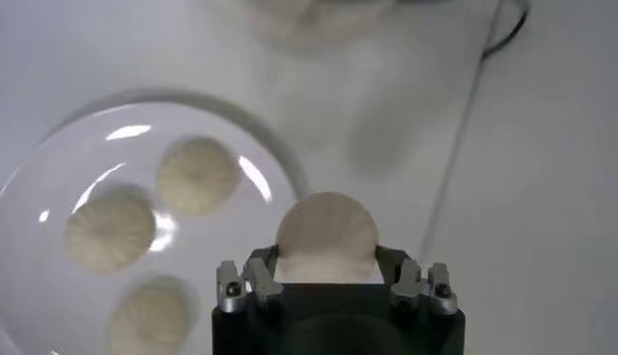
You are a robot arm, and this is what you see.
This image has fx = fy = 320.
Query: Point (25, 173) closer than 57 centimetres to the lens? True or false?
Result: true
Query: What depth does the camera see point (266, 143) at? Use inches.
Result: 15.7 inches
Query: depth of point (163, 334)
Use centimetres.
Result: 36.7 centimetres
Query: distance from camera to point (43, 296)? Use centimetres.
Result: 34.0 centimetres
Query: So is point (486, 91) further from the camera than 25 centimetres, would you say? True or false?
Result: true
